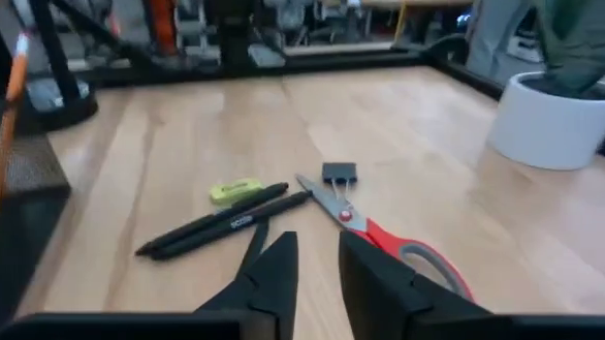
1. how far forward along the approach axis is the black clip relative to the finger tips
21.1 cm
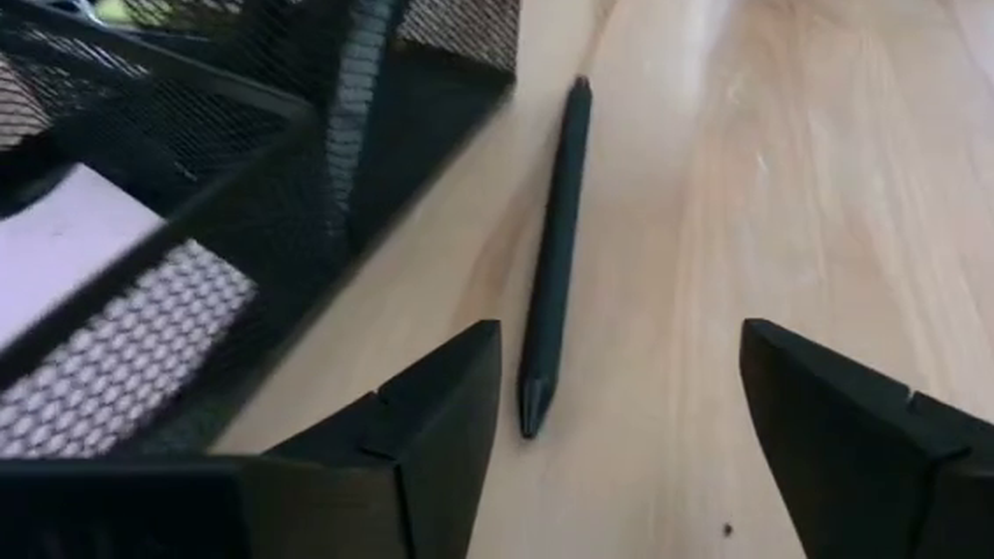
2. how far forward along the approach axis is the organizer at column 229, row 137 relative to the finger tips
2.9 cm
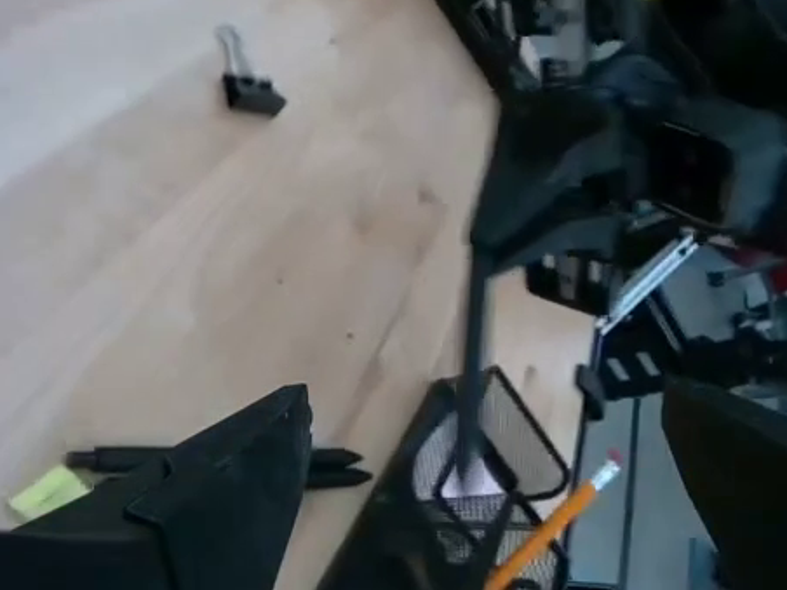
3. how far forward along the approach axis is the black clip at column 246, row 89 relative to the finger tips
24.2 cm
